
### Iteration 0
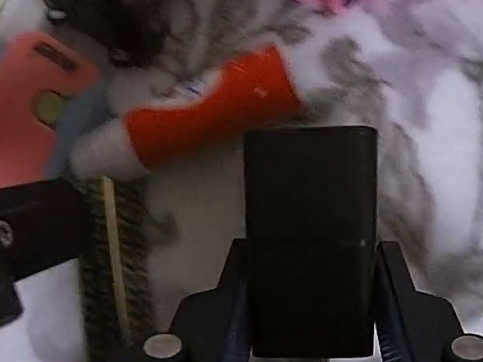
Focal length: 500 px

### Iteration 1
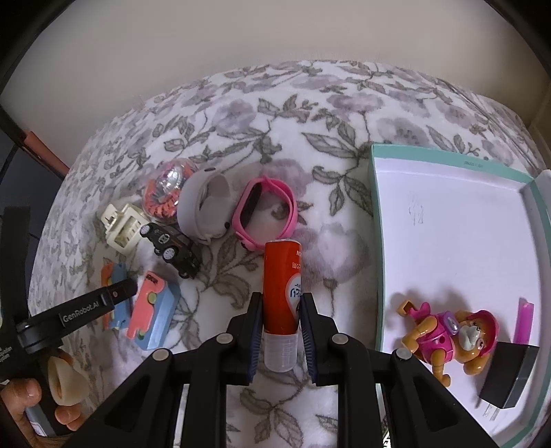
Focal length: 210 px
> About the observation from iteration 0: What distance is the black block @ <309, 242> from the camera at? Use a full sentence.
The distance from the camera to the black block @ <309, 242> comes out to 9.5cm.
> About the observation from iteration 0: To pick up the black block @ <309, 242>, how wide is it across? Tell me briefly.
The black block @ <309, 242> is approximately 2.6cm in width.
